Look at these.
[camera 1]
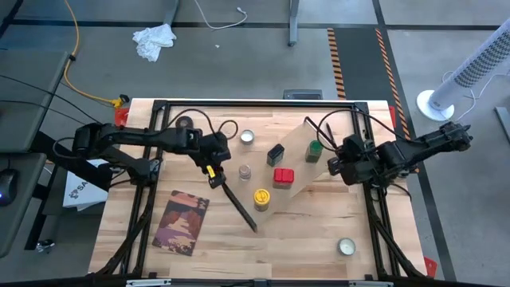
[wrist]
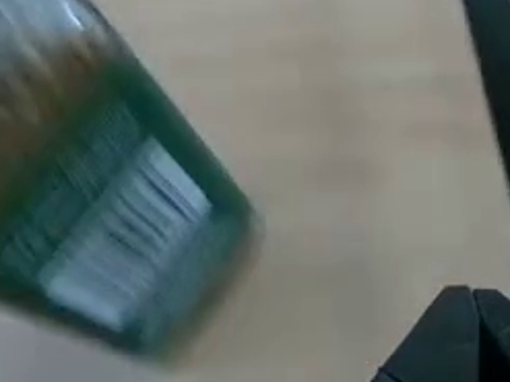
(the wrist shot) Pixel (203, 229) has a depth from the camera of 0.267 m.
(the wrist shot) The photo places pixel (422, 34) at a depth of 0.351 m.
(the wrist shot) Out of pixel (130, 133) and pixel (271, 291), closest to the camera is pixel (130, 133).
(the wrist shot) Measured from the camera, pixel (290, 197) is 0.334 m away.
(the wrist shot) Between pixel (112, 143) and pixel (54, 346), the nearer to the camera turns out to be pixel (112, 143).
